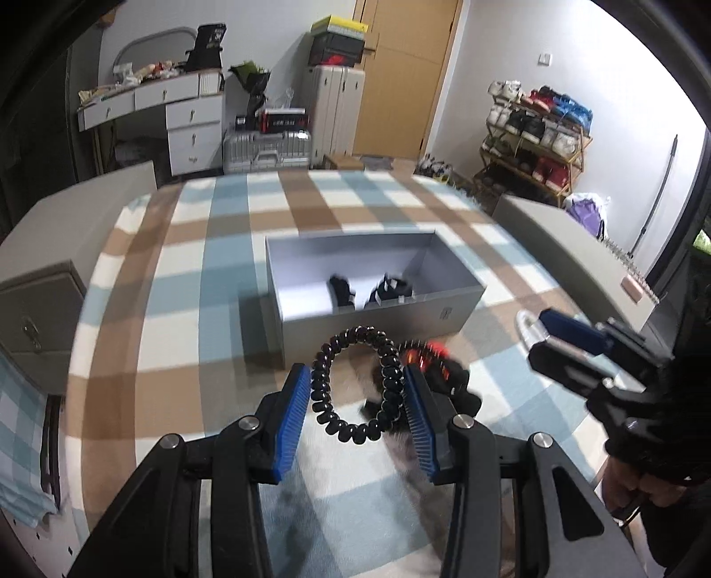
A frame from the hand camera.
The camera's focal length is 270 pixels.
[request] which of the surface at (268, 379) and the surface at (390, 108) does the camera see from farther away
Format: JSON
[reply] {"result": "surface at (390, 108)"}
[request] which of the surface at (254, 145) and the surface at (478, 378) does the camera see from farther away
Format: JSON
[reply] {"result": "surface at (254, 145)"}
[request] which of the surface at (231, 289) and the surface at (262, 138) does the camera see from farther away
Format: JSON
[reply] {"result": "surface at (262, 138)"}
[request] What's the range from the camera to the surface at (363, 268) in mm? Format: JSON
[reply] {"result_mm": 292}
